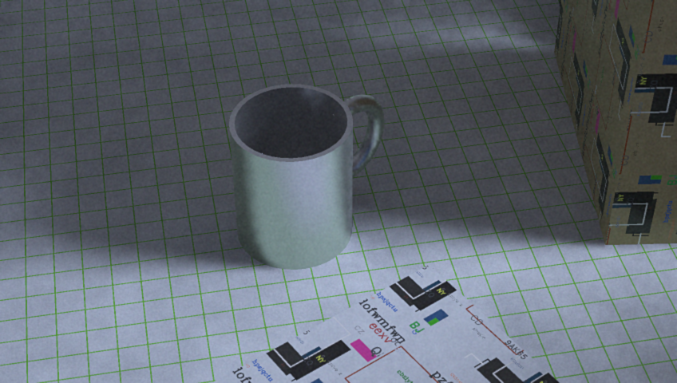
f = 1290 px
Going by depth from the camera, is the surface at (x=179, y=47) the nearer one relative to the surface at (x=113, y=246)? No
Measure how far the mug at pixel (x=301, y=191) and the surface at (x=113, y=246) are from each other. About 12.7 cm, straight-line.
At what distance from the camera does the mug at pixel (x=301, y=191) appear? Around 69.9 cm.
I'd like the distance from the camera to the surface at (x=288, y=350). Somewhere near 69.2 cm.
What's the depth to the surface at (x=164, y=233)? Approximately 76.1 cm.
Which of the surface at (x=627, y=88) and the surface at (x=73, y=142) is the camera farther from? Farther: the surface at (x=73, y=142)
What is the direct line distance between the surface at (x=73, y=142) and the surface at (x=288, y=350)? Approximately 22.6 cm.
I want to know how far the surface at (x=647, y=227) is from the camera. I'd estimate 74.2 cm.
